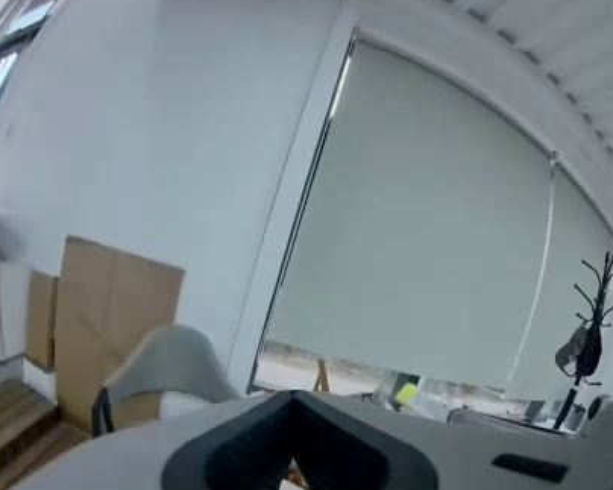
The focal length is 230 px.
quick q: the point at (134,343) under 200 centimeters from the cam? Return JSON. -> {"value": true}
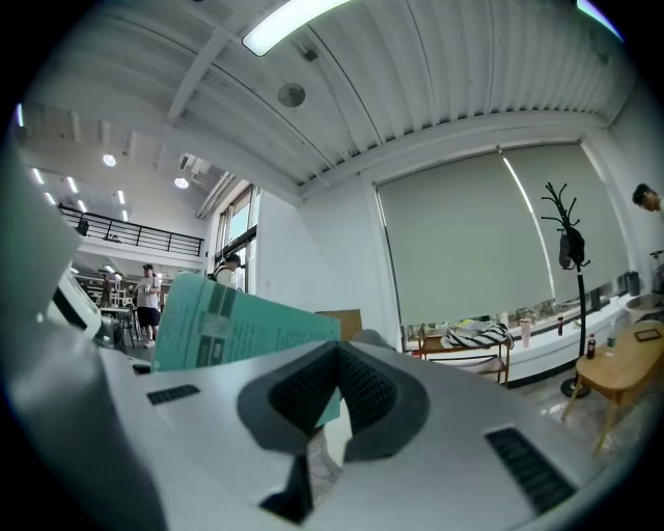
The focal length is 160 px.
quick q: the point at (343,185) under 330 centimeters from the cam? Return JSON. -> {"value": true}
